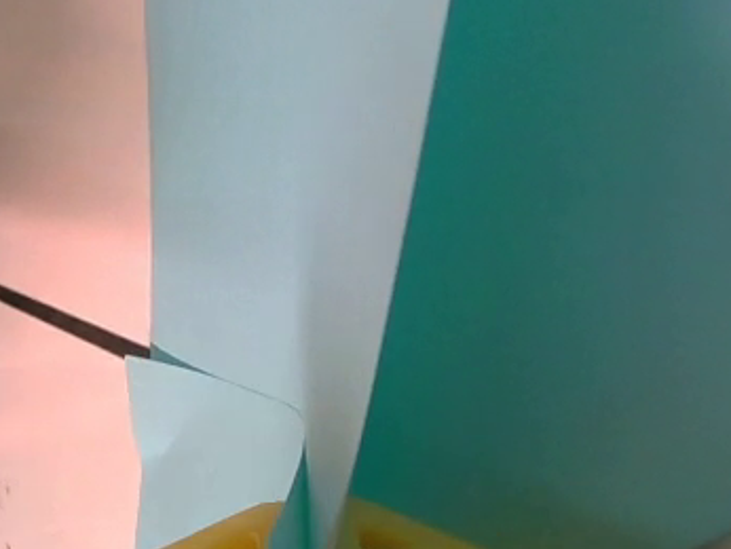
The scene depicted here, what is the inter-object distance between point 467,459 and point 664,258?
3.0 cm

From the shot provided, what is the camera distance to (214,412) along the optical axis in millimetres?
130

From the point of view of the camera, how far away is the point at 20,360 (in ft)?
0.594

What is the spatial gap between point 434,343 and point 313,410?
24 millimetres

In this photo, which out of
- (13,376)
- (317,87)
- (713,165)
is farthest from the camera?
(13,376)

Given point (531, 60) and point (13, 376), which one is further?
point (13, 376)

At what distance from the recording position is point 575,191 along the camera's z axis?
0.081 meters

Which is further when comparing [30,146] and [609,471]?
[30,146]

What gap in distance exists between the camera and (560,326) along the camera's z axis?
0.272 ft

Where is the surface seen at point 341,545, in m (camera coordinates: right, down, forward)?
(-0.002, 0.025, 0.079)

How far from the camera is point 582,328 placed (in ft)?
0.268

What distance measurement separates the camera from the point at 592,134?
7.9 cm

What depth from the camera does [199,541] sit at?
0.080m

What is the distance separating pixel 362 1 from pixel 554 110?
0.029 metres

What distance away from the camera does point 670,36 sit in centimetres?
7.4

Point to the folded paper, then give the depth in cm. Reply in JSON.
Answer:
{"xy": [461, 127], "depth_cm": 8.8}

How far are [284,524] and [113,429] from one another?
8.1 centimetres

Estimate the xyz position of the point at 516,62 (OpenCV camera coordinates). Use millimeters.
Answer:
(15, -21, 83)
